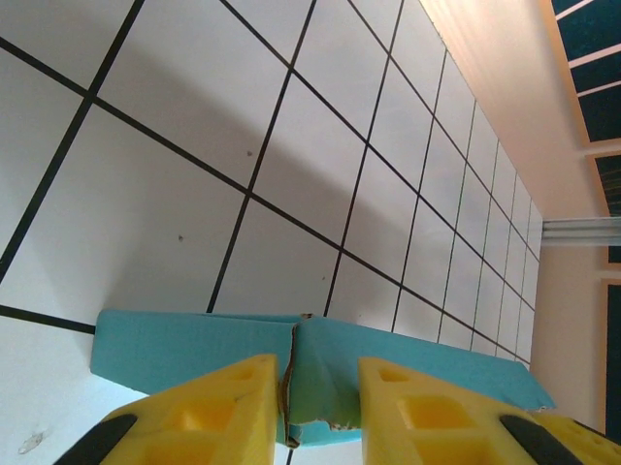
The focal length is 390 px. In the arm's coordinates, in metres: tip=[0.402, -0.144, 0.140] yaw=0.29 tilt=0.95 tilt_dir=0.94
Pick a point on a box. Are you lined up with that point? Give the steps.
Box: pixel (320, 343)
Where the gripper would land, going straight down: (306, 371)
Error right in the picture ≈ 0.006 m
Error up in the picture ≈ 0.007 m
Picture right, in the arm's axes = (cos(yaw), sin(yaw)) = (cos(0.29), sin(0.29)) = (0.958, 0.286)
Picture up, in the arm's axes = (-sin(yaw), cos(yaw)) = (-0.286, 0.958)
Move = error right × picture right + error up × picture up = 0.006 × (0.958, 0.286) + 0.007 × (-0.286, 0.958) = (0.004, 0.008) m
Target = tip + move = (0.402, -0.144) + (0.004, 0.008) = (0.406, -0.136) m
Length of the move = √(0.004² + 0.008²) = 0.009 m
Lined up (within 0.02 m)? 0.009 < 0.02, so yes
